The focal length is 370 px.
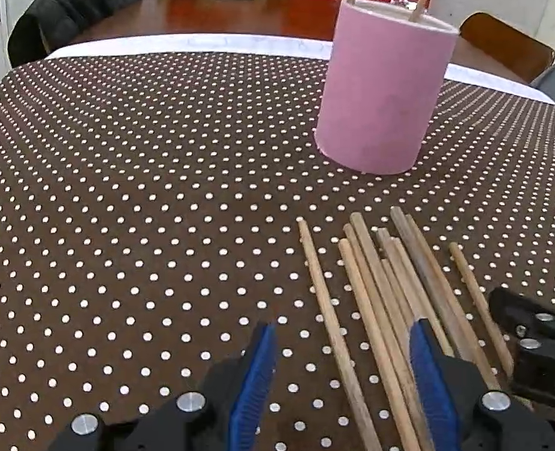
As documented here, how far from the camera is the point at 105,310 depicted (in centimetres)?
15.6

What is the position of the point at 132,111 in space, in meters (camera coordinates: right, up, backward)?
(-0.127, 0.097, -0.290)

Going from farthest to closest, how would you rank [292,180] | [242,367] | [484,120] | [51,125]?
[484,120]
[51,125]
[292,180]
[242,367]

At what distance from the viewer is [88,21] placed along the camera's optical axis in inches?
24.84

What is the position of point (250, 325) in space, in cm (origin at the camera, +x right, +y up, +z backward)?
(-1.3, -4.3, -15.8)

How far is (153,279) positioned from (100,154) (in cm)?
12.4

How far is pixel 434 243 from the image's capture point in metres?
0.204

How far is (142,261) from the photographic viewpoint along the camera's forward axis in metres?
0.179

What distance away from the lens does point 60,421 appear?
0.377 feet

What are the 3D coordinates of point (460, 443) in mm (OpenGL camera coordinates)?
(35, -45, -59)

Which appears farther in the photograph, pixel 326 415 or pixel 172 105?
pixel 172 105

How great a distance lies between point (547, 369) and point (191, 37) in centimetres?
51.4

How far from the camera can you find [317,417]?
12.9 cm

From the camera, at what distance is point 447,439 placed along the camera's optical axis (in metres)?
0.064

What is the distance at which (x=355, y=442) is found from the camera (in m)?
0.121

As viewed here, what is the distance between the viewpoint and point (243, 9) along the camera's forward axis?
64.3 centimetres

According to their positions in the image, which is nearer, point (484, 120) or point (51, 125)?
point (51, 125)

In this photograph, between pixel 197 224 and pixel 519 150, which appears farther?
pixel 519 150

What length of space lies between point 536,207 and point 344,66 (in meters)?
0.187

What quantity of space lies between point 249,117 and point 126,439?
10.36 inches

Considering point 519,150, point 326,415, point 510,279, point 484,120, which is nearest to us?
point 326,415

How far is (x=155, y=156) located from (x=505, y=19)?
1461 millimetres

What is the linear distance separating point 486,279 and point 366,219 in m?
0.081
